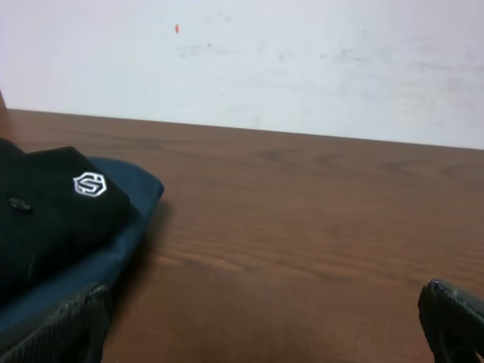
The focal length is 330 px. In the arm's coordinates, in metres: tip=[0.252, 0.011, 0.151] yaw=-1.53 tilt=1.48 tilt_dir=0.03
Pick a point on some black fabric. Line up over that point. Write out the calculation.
Black fabric: at (21, 225)
Going straight down, the gripper lands: below the image
Offset right in the image ≈ -0.135 m
Offset up in the image ≈ 0.081 m
Image right, in the arm's axes = (cos(yaw), sin(yaw)) = (cos(-1.53), sin(-1.53)) = (0.041, -0.999)
Image up, in the arm's axes = (-sin(yaw), cos(yaw)) = (0.999, 0.041)
Move = offset right × image right + offset up × image up = -0.135 × (0.041, -0.999) + 0.081 × (0.999, 0.041) = (0.075, 0.138) m
New position = tip + move = (0.252, 0.011) + (0.075, 0.138) = (0.327, 0.149) m
Length of the move = √(0.075² + 0.138²) = 0.157 m
Already lined up (within 0.02 m)? 0.157 ≥ 0.02, so no
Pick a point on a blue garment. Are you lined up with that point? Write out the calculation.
Blue garment: at (98, 268)
Going straight down, the gripper lands: below the image
Offset right in the image ≈ -0.112 m
Offset up in the image ≈ 0.104 m
Image right, in the arm's axes = (cos(yaw), sin(yaw)) = (cos(-1.53), sin(-1.53)) = (0.041, -0.999)
Image up, in the arm's axes = (-sin(yaw), cos(yaw)) = (0.999, 0.041)
Move = offset right × image right + offset up × image up = -0.112 × (0.041, -0.999) + 0.104 × (0.999, 0.041) = (0.099, 0.116) m
New position = tip + move = (0.252, 0.011) + (0.099, 0.116) = (0.351, 0.127) m
Length of the move = √(0.099² + 0.116²) = 0.153 m
Lined up (within 0.02 m)? 0.153 ≥ 0.02, so no
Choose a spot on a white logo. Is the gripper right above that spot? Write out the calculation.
White logo: at (89, 182)
Going straight down, the gripper lands: below the image
Offset right in the image ≈ -0.125 m
Offset up in the image ≈ 0.141 m
Image right, in the arm's axes = (cos(yaw), sin(yaw)) = (cos(-1.53), sin(-1.53)) = (0.041, -0.999)
Image up, in the arm's axes = (-sin(yaw), cos(yaw)) = (0.999, 0.041)
Move = offset right × image right + offset up × image up = -0.125 × (0.041, -0.999) + 0.141 × (0.999, 0.041) = (0.136, 0.131) m
New position = tip + move = (0.252, 0.011) + (0.136, 0.131) = (0.388, 0.142) m
Length of the move = √(0.136² + 0.131²) = 0.189 m
Lined up (within 0.02 m)? 0.189 ≥ 0.02, so no
